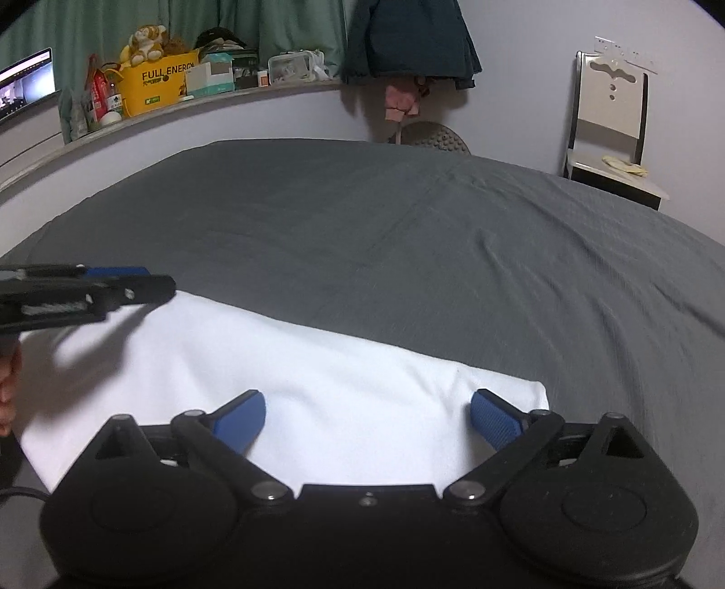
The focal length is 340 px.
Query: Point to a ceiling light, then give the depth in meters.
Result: There isn't a ceiling light in this view.
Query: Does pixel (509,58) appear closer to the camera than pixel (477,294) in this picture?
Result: no
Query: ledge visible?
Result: yes
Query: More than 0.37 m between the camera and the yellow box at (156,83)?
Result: yes
